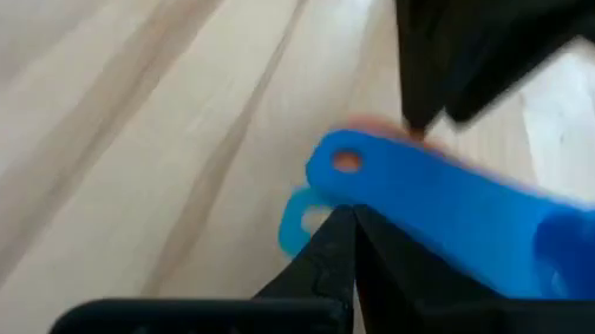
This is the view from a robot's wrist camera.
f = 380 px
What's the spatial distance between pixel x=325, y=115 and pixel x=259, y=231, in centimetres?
8.2 centimetres

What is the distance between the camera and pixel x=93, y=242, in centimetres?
13.7 centimetres

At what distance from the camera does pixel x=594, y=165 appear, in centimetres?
28.9 centimetres

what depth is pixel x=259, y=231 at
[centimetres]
16.2 centimetres

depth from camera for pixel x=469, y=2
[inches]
3.7 inches

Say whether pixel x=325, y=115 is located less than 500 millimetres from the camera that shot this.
yes

